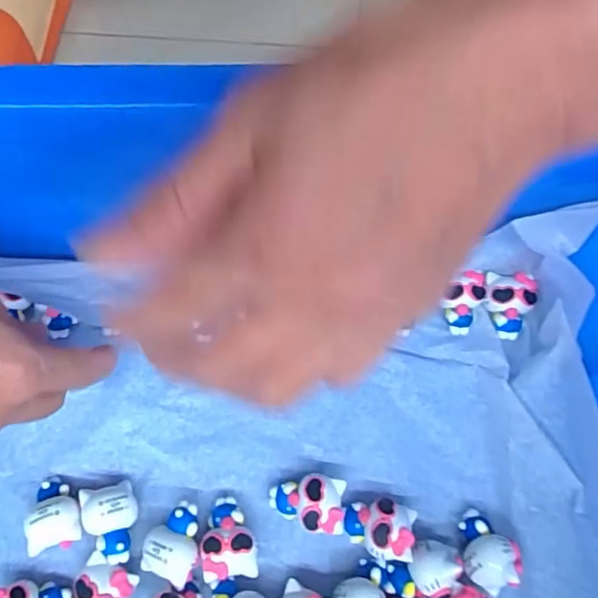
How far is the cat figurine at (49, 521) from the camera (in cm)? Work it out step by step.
Edges: (52, 476), (52, 547)
Real span ≈ 3.4 cm
Span in the image = 547 - 476 = 71 px
Focal length ≈ 570 px
Depth = focal length * real span / span in the image = 570 * 3.4 / 71 = 27.3 cm
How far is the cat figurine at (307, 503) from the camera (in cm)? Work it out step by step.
Edges: (269, 503), (342, 503)
Real span ≈ 3.5 cm
Span in the image = 342 - 269 = 73 px
Depth = focal length * real span / span in the image = 570 * 3.5 / 73 = 27.3 cm
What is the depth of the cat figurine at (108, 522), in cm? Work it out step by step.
Edges: (108, 485), (108, 564)
Real span ≈ 3.7 cm
Span in the image = 564 - 485 = 79 px
Depth = focal length * real span / span in the image = 570 * 3.7 / 79 = 26.7 cm
